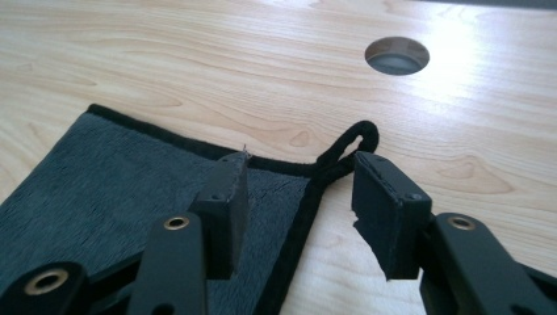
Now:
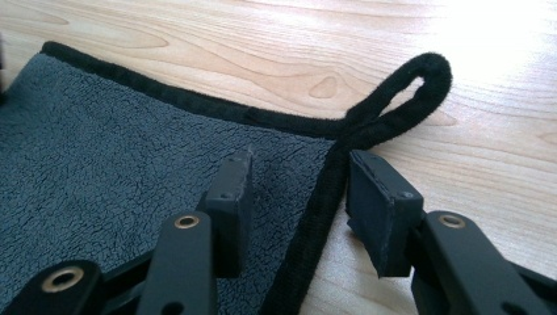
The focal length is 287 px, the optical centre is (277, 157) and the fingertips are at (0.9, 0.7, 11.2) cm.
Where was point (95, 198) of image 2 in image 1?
[137, 222]
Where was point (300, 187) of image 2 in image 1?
[288, 209]
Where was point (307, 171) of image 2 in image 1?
[293, 199]
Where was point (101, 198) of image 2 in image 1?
[142, 222]
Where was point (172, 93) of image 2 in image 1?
[192, 144]
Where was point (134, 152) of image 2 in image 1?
[165, 188]
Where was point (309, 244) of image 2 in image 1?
[293, 248]
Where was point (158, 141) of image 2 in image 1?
[183, 179]
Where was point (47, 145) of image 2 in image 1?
[94, 183]
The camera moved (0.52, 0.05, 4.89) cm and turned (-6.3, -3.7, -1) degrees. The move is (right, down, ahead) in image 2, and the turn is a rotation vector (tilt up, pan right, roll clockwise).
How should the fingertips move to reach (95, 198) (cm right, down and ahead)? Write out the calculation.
Same point in image 1: (137, 222)
Lens distortion: small
Corrected for the turn = (137, 222) rotated by (6.3, 3.7, 1) degrees = (161, 186)
Disparity in x = 161 - 95 = 66 px
Pixels from centre = 161 - 277 = -116 px
Depth = (focal length * move right - pixels from centre * move ahead) / disparity = (287 * 0.52 - (-116) * 4.89) / 66 = (149.24 - (-567.24)) / 66 = 716.48 / 66 = 10.9 cm
Right of the camera: about -7.1 cm
Down from the camera: about 1.6 cm
From the fingertips = (right, down, depth) - fingertips = (-7.1, 1.6, 10.9) - (0.9, 0.7, 11.2) = (-8.0, 0.9, -0.3) cm
Between the fingers? no
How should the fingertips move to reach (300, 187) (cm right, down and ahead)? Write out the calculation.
Same point in image 1: (288, 209)
Lens distortion: small, but there's too little parallax to triangulate reliably
Depth by eye: about 9.5 cm
Right of the camera = (x - centre x) * depth / focal length = (300 - 277) * 9.5 / 287 = 0.8 cm
Down from the camera = (y - centre y) * depth / focal length = (187 - 157) * 9.5 / 287 = 1.0 cm
From the fingertips = (right, down, depth) - fingertips = (0.8, 1.0, 9.5) - (0.9, 0.7, 11.2) = (-0.1, 0.3, -1.7) cm
Between the fingers? yes
